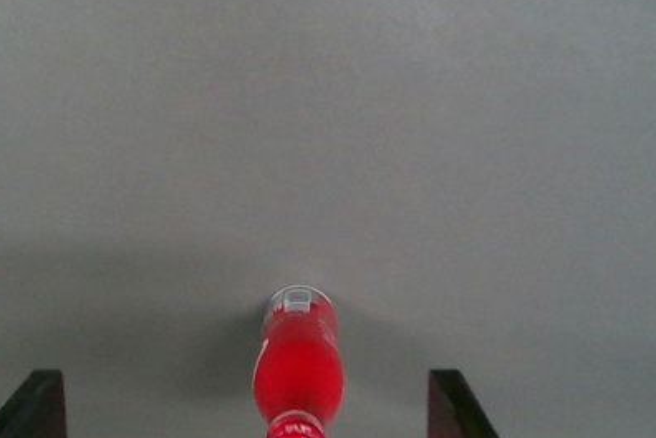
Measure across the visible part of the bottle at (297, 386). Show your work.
Physical span ≈ 5.0 cm
Edges: (254, 386), (343, 386)
Span in pixels = 343 - 254 = 89 px
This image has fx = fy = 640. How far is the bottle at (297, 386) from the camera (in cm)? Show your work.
Depth = focal length × physical span / span in pixels = 640 × 5.0 / 89 = 36.0 cm
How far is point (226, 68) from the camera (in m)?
0.45
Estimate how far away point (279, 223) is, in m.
0.47
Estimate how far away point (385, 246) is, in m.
0.47
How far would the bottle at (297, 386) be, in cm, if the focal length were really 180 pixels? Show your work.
Depth = focal length × physical span / span in pixels = 180 × 5.0 / 89 = 10.1 cm
